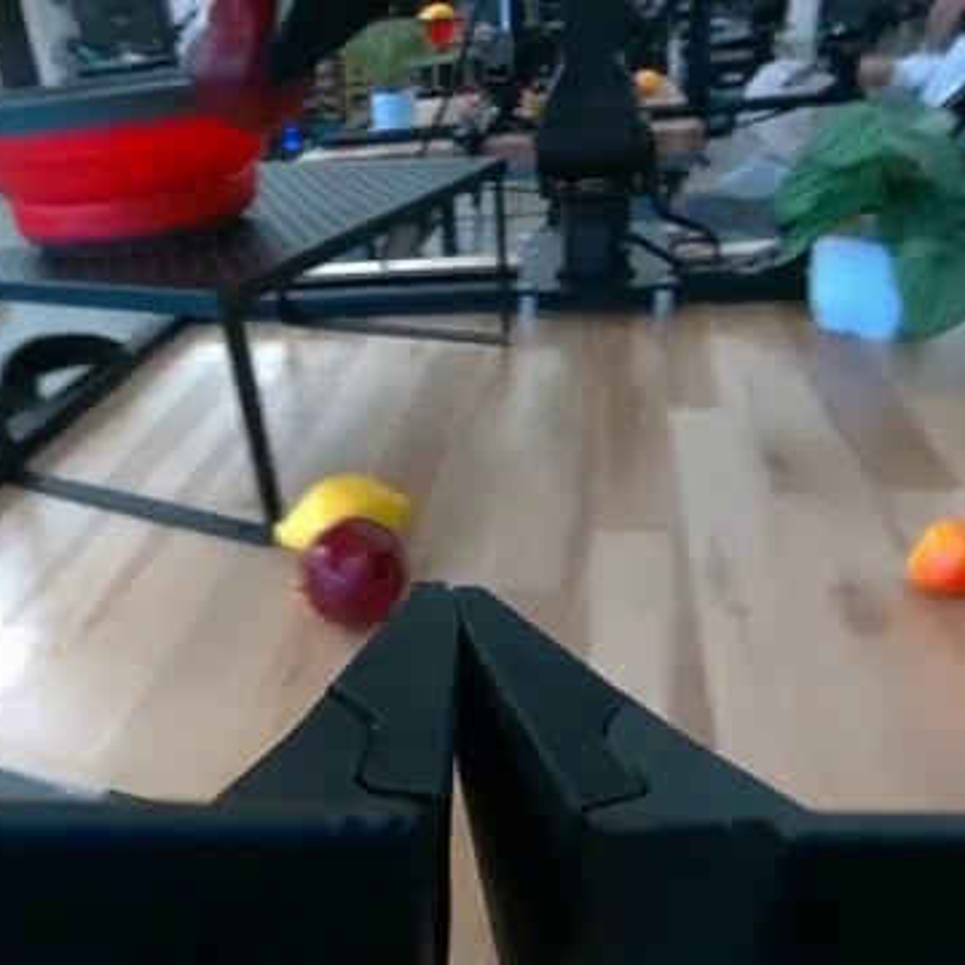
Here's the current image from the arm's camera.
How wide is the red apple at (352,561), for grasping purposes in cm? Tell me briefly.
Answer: I'd put it at 4.5 centimetres.
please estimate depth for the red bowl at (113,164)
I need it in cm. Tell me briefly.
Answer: Around 42.9 centimetres.
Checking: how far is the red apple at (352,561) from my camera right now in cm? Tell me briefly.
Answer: 36.9 centimetres from the camera.
